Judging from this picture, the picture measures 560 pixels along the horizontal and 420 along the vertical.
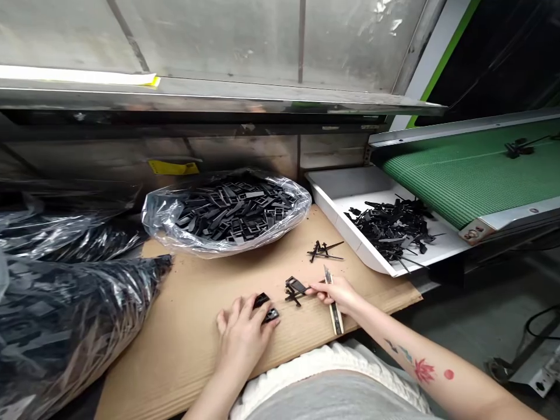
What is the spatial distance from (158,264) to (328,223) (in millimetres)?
418

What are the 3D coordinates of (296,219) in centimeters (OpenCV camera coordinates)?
(4.0, 2.8, 41.9)

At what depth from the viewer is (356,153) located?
1.947ft

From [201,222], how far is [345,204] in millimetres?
436

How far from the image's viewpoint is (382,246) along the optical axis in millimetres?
364

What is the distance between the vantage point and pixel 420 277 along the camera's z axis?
38.7 centimetres

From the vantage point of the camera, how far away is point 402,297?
353mm

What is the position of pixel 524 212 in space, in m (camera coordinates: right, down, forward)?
(0.450, 0.007, 0.248)

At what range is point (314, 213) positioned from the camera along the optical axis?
0.590m

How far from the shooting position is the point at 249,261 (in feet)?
1.566

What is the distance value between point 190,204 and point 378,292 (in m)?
0.479

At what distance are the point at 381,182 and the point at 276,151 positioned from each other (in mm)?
452

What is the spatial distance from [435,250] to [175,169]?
2.261ft

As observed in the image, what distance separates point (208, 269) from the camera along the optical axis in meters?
0.471

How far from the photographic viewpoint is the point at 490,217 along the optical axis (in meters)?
0.260

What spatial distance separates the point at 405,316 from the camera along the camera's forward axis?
0.922m

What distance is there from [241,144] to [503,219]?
59.9cm

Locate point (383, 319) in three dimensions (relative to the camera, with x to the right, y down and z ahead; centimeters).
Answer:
(15.9, 22.7, 25.9)
